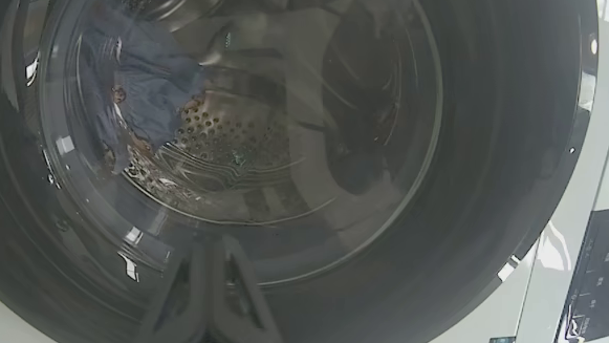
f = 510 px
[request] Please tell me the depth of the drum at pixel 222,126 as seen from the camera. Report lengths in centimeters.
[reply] 44.3 cm
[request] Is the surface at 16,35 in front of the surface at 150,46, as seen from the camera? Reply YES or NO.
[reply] YES
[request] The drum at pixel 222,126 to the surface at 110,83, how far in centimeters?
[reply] 10.4 cm
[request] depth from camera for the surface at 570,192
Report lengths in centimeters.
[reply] 44.0 cm
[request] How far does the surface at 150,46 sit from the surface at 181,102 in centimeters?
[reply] 5.4 cm
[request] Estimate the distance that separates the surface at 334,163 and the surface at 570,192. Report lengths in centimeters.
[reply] 18.6 cm
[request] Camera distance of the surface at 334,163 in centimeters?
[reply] 43.2 cm
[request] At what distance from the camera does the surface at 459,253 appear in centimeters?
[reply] 41.5 cm
